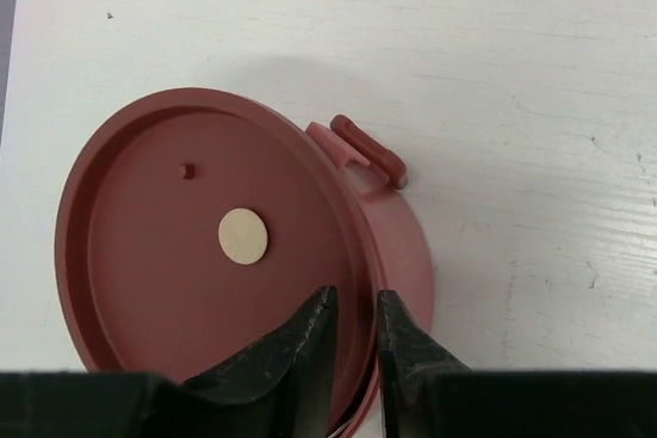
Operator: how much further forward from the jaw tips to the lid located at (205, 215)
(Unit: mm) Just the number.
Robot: 39
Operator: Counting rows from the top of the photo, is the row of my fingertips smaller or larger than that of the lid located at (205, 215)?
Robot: larger
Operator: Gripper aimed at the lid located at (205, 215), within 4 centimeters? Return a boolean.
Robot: false
